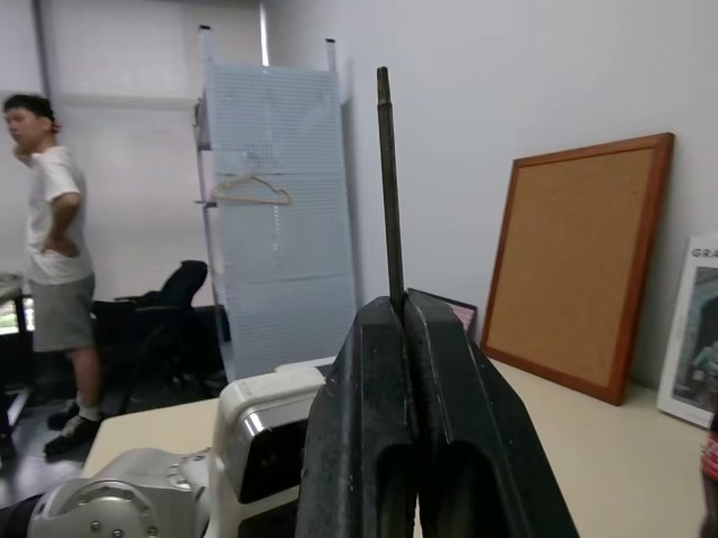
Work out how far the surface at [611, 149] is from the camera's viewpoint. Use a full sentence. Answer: Along the camera's viewing axis, the surface at [611, 149] is 72.5 centimeters out.
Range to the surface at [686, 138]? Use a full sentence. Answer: From the look of it, the surface at [686, 138] is 64.6 centimeters from the camera.
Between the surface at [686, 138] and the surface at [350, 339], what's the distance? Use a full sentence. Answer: The Euclidean distance from the surface at [686, 138] to the surface at [350, 339] measures 78.2 centimeters.
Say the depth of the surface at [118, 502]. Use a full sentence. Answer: The camera depth at the surface at [118, 502] is 21.1 centimeters.
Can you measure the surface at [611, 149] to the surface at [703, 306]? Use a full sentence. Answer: A string stretched from the surface at [611, 149] to the surface at [703, 306] would measure 29.1 centimeters.
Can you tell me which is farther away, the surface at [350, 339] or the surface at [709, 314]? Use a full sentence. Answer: Of the surface at [350, 339] and the surface at [709, 314], the camera is farther from the surface at [709, 314].
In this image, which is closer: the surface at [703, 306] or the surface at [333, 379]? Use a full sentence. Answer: In the comparison between the surface at [703, 306] and the surface at [333, 379], the closer to the camera is the surface at [333, 379].
